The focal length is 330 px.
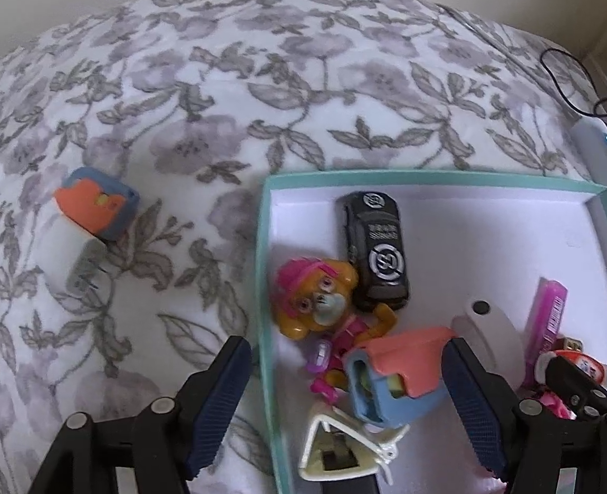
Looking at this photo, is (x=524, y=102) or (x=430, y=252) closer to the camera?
(x=430, y=252)

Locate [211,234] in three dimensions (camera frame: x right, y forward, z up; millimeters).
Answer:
(-60, 203, 8)

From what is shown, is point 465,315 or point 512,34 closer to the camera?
point 465,315

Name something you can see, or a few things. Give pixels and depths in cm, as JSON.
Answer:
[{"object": "cream clip", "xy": [338, 447], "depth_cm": 13.5}, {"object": "black toy car", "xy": [380, 251], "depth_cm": 16.6}]

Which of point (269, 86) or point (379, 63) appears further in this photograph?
point (379, 63)

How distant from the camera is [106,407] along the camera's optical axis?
16.3 centimetres

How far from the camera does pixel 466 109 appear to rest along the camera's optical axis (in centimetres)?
24.4

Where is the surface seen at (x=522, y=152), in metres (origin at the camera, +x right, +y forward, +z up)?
(0.192, 0.232, 0.086)

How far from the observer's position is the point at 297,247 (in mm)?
197

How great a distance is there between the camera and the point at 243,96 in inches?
9.54

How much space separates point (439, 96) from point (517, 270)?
0.17m

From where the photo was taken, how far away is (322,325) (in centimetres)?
15.2

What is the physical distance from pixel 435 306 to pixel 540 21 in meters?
0.51

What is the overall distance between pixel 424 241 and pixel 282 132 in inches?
5.05

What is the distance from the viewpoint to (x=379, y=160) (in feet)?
0.73

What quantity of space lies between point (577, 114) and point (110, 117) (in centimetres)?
49.7

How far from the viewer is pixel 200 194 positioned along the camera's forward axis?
0.699 ft

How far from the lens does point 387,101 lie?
0.24 meters
